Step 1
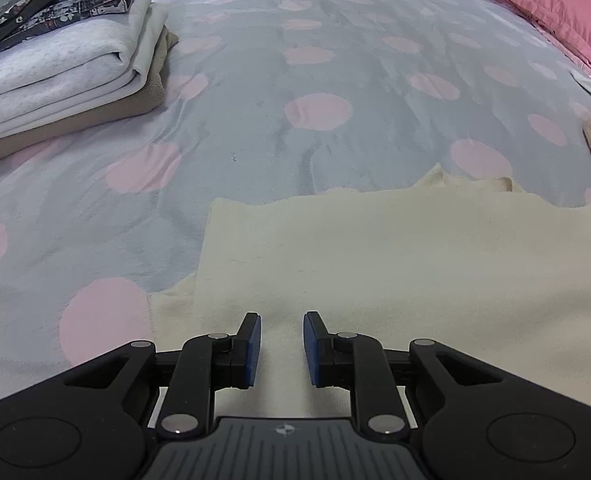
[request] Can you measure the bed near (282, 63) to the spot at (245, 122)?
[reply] 0.149 m
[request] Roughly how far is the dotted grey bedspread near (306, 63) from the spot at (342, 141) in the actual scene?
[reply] 0.176 m or so.
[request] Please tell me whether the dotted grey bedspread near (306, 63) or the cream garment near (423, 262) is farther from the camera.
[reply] Farther: the dotted grey bedspread
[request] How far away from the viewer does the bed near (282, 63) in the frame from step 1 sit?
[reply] Roughly 0.422 m.
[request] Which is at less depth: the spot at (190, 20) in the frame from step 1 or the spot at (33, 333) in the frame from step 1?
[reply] The spot at (33, 333) in the frame from step 1, by the look of it.
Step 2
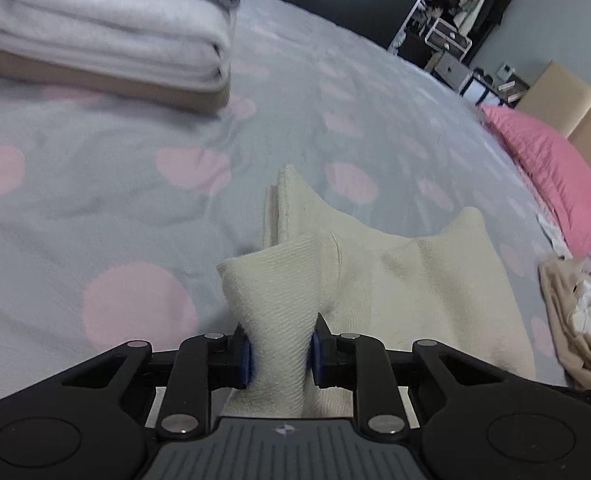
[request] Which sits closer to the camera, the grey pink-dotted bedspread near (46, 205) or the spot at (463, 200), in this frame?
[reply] It looks like the grey pink-dotted bedspread near (46, 205) is nearer.
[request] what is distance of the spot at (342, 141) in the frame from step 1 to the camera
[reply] It's roughly 0.321 m from the lens.
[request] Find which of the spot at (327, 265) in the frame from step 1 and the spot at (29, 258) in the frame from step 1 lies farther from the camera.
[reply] That's the spot at (29, 258) in the frame from step 1.
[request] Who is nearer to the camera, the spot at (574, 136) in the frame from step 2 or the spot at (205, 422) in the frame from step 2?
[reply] Going with the spot at (205, 422) in the frame from step 2.
